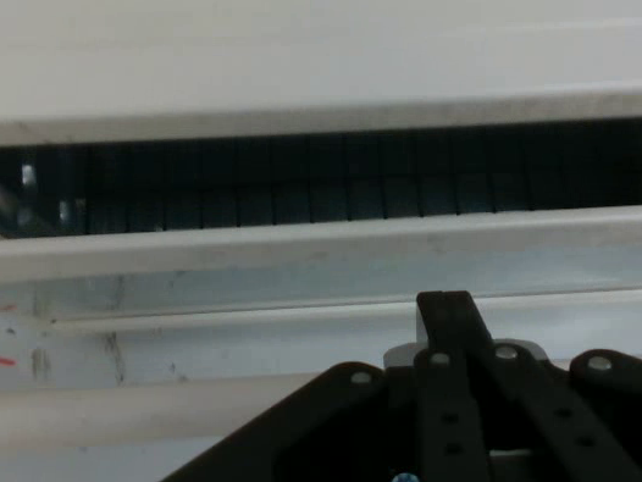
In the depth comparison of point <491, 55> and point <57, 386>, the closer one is point <491, 55>.
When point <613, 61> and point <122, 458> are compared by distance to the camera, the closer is point <613, 61>.
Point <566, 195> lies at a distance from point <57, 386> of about 0.368 m.
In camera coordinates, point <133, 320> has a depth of 0.484 m.
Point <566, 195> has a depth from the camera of 0.501 m.
